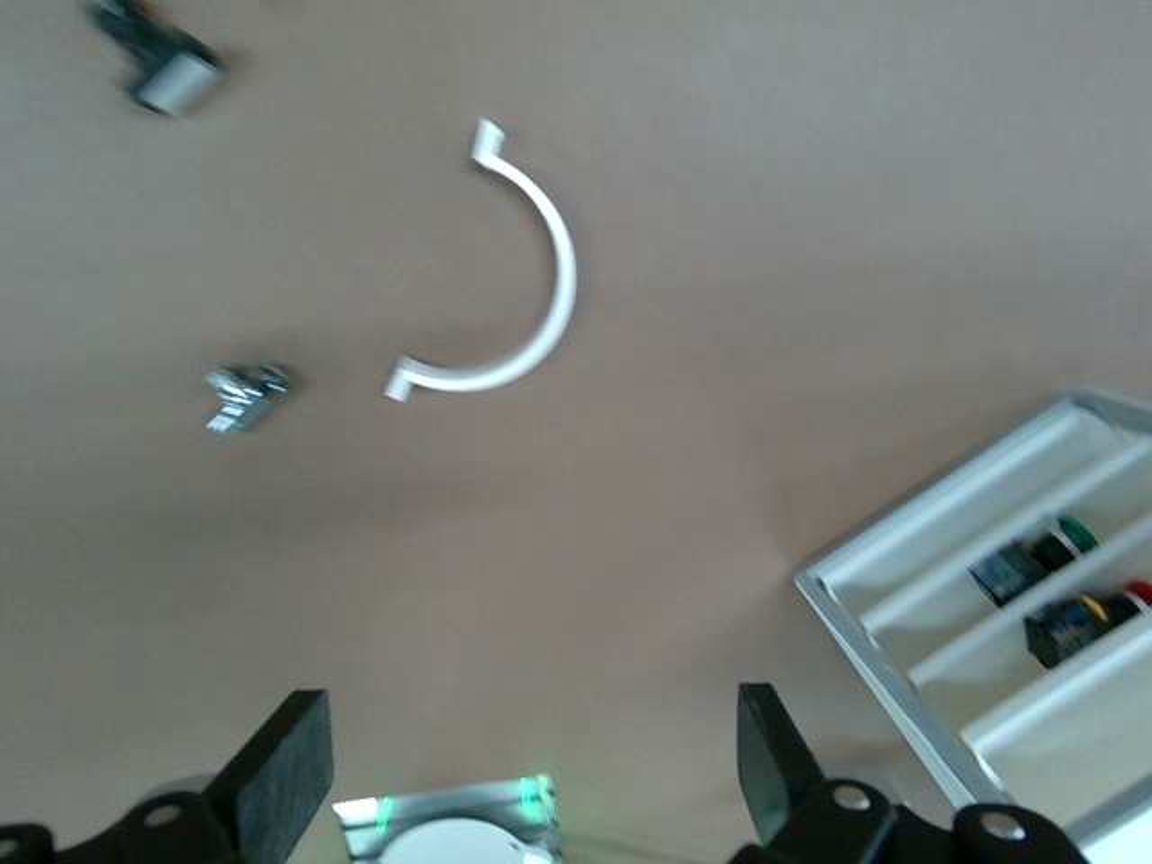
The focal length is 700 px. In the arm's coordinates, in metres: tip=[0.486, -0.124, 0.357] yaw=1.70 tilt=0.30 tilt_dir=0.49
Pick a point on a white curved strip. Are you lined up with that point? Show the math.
White curved strip: at (409, 373)
Where the gripper would land: (509, 346)
Offset right in the image ~ -0.072 m
Offset up in the image ~ -0.013 m
Image right, in the arm's axes = (cos(yaw), sin(yaw)) = (cos(1.70), sin(1.70)) = (-0.129, 0.992)
Image up, in the arm's axes = (-sin(yaw), cos(yaw)) = (-0.992, -0.129)
Move = offset right * image right + offset up * image up = -0.072 * (-0.129, 0.992) + (-0.013) * (-0.992, -0.129) = (0.022, -0.070) m
New position = tip + move = (0.486, -0.124) + (0.022, -0.070) = (0.508, -0.194) m
Distance to move = sqrt(0.022**2 + (-0.070)**2) = 0.073 m
Lined up (within 0.02 m)? 0.073 >= 0.02, so no
